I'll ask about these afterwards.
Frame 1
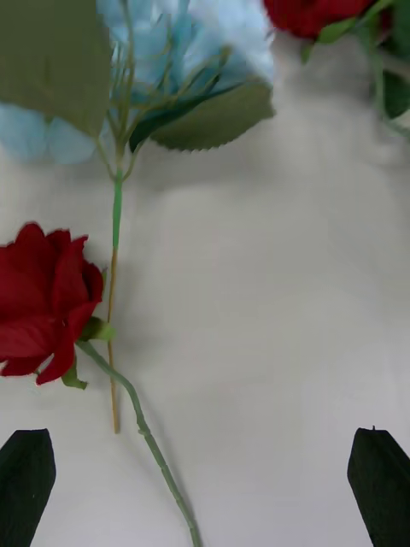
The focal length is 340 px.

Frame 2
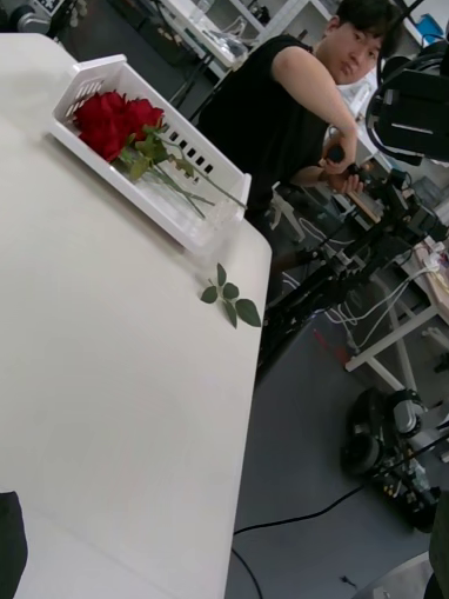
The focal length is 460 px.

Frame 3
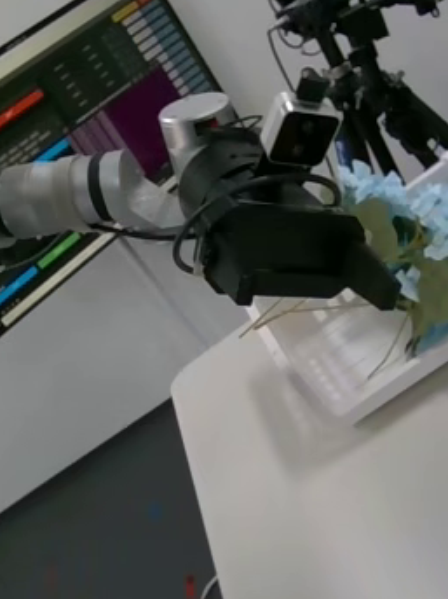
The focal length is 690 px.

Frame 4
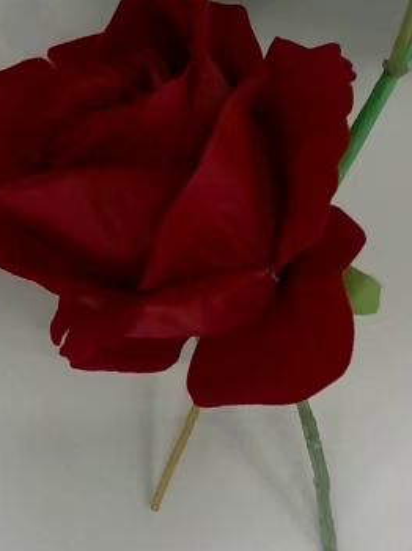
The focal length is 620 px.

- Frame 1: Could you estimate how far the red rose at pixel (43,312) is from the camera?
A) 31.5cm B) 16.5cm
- B) 16.5cm
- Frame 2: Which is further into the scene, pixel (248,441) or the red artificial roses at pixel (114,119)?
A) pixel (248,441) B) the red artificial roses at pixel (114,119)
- A) pixel (248,441)
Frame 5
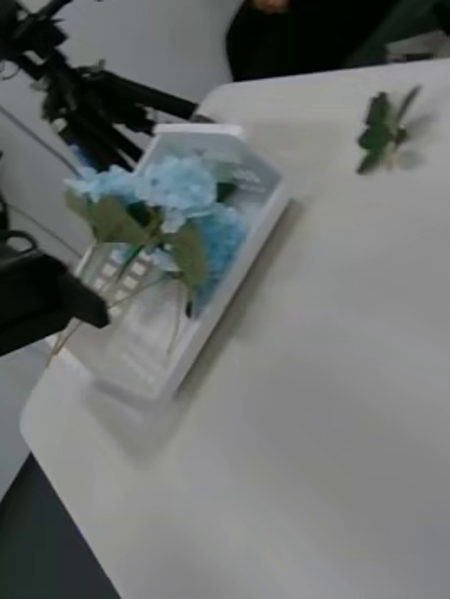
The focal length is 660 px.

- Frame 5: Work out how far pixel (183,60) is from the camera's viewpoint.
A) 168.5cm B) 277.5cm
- B) 277.5cm
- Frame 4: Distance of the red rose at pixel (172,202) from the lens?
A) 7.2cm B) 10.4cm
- B) 10.4cm
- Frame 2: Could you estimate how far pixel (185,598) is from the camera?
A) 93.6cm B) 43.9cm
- B) 43.9cm
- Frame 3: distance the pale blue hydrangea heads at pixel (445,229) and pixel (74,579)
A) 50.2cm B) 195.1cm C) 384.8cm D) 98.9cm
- B) 195.1cm
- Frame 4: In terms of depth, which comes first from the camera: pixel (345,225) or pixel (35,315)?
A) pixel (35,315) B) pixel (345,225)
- B) pixel (345,225)
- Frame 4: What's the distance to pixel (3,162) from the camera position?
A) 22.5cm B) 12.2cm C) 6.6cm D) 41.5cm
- B) 12.2cm
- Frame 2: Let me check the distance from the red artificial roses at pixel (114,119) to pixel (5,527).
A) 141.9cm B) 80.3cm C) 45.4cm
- B) 80.3cm
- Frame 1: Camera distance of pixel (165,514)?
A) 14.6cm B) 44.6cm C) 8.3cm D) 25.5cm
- D) 25.5cm
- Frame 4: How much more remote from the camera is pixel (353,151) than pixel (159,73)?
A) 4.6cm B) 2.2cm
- B) 2.2cm
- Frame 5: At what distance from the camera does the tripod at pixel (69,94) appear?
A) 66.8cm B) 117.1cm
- B) 117.1cm
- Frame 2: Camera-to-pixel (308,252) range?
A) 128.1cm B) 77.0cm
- A) 128.1cm
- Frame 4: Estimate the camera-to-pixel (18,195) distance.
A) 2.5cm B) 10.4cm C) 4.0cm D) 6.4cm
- B) 10.4cm
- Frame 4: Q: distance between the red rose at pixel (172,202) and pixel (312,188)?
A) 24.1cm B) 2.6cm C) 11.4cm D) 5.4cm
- B) 2.6cm
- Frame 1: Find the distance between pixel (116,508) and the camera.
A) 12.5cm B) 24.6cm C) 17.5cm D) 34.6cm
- B) 24.6cm
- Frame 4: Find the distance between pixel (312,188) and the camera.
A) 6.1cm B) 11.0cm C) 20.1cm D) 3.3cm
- B) 11.0cm
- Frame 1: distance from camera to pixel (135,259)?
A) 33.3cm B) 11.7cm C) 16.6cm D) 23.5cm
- D) 23.5cm
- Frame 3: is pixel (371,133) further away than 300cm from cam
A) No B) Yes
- A) No
